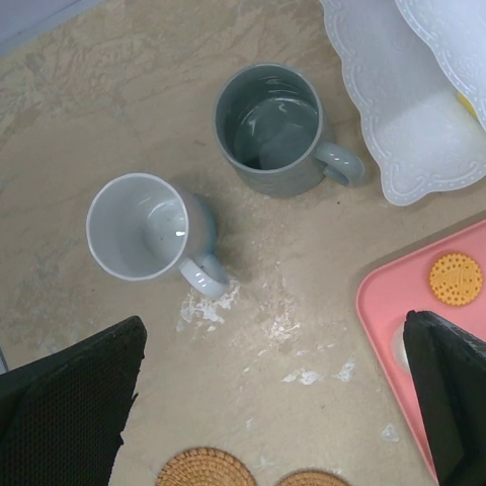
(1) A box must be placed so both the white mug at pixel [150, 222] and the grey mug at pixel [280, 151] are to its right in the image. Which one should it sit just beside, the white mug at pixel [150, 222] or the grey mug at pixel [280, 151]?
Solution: the white mug
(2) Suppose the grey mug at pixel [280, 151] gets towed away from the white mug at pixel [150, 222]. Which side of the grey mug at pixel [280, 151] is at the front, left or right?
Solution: right
